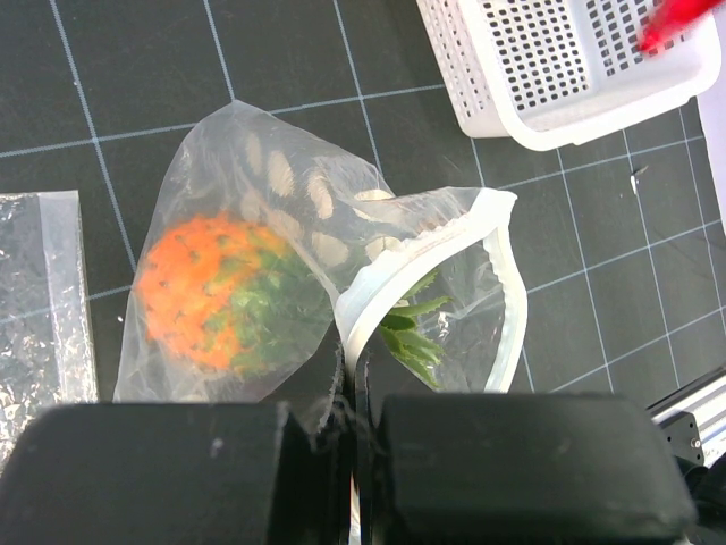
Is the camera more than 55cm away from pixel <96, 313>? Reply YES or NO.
NO
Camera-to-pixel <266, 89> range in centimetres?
~36.1cm
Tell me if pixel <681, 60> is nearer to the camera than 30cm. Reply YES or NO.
NO
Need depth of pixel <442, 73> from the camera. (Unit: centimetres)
~41.5cm
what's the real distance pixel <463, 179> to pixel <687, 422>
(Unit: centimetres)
~40.2cm
